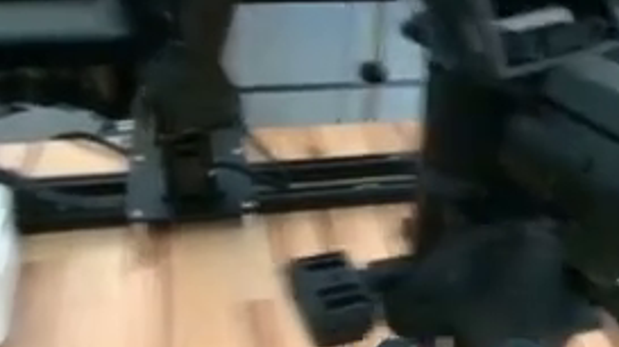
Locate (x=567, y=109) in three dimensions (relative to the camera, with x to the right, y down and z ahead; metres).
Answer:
(0.099, -0.024, 0.274)

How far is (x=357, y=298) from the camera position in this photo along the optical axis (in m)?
0.350

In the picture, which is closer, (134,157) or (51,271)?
(51,271)

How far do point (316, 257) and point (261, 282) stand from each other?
1.029 ft

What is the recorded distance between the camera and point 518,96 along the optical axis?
290mm

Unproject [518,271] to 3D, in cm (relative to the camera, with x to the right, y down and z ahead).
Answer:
(9.2, 4.3, 31.3)

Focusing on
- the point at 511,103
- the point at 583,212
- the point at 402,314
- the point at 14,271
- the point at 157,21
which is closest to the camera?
the point at 583,212

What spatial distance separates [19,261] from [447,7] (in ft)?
1.801

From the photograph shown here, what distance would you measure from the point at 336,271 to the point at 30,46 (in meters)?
0.773

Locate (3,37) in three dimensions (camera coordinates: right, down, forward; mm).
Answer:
(-384, -169, 1000)

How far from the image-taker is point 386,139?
35.25 inches

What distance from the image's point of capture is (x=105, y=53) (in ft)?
3.385

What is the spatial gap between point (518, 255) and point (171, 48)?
40.8 centimetres

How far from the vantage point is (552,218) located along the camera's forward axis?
0.949 ft

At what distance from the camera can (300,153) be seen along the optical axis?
866 mm

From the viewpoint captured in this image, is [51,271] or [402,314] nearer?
[402,314]

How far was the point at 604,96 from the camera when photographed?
265mm

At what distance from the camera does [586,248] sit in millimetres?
275

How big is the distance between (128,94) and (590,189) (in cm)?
88.9

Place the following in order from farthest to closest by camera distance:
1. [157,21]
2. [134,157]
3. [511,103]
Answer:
[157,21] → [134,157] → [511,103]

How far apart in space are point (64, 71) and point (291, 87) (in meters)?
1.827

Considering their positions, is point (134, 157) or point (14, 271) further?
point (134, 157)

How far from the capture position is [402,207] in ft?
2.582
